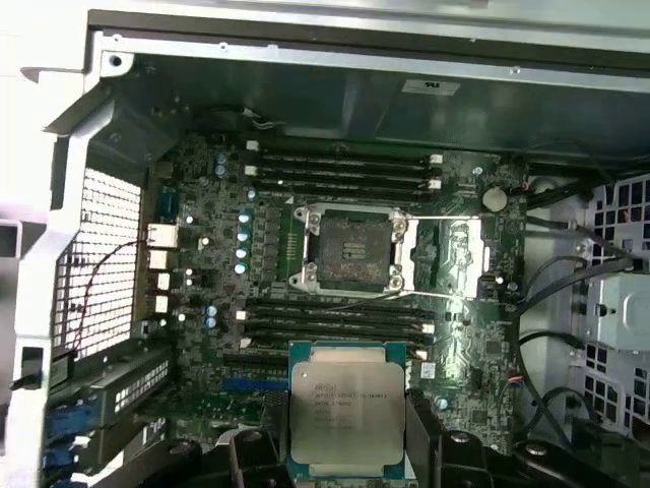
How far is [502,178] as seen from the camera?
1.111 ft

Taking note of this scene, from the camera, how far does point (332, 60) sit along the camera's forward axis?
187mm

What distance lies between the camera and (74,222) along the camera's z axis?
19.8cm

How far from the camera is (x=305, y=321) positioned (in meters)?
0.33

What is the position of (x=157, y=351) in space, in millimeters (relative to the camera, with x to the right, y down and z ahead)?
(-128, 80, 312)

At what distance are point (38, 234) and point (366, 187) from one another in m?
0.27

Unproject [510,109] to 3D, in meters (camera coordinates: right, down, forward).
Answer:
(0.111, -0.082, 0.236)

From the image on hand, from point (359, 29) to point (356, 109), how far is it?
7.6cm

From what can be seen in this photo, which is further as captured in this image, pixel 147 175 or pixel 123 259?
pixel 147 175

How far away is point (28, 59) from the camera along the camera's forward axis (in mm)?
185

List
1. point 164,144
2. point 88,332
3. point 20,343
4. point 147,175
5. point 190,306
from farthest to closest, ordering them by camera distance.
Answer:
point 190,306 → point 147,175 → point 164,144 → point 88,332 → point 20,343

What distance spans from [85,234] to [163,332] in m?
0.13

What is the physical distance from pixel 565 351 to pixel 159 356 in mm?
339

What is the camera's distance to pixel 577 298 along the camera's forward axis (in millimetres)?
353

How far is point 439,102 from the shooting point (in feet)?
0.80

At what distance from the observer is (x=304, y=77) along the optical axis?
208mm

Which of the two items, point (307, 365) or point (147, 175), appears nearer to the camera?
point (307, 365)
